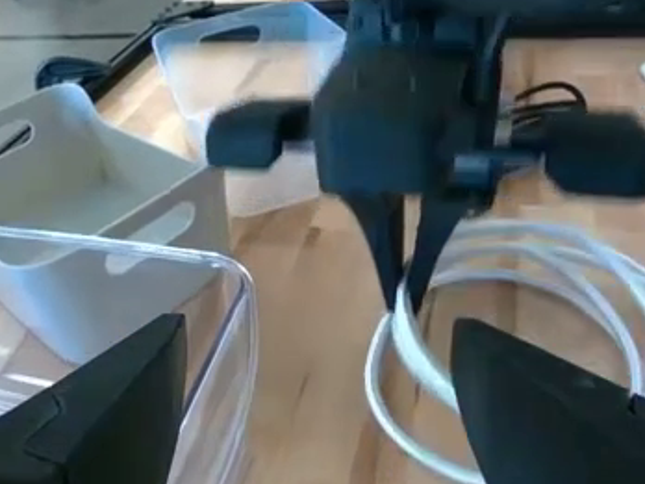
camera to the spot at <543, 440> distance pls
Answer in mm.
80 millimetres.
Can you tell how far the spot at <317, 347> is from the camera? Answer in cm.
32.1 centimetres.
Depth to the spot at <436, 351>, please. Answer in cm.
31.4 centimetres.
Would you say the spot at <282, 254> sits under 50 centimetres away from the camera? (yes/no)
Yes.
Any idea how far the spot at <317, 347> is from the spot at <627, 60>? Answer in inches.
16.3 inches.
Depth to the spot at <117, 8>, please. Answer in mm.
3861 millimetres.
